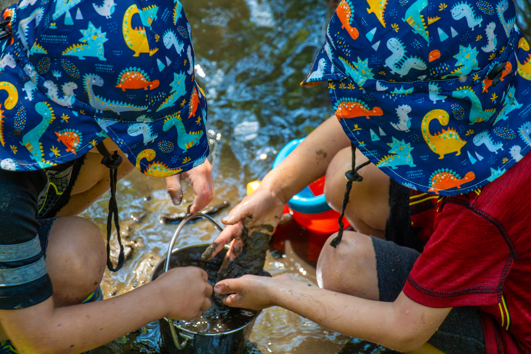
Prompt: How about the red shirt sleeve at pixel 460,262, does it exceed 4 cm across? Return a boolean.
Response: True

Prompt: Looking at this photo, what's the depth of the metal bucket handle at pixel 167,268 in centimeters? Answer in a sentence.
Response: Looking through the camera, the metal bucket handle at pixel 167,268 is about 70.8 cm away.

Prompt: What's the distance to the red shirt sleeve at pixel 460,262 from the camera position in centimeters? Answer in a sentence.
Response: By my estimate, the red shirt sleeve at pixel 460,262 is 63.9 cm from the camera.

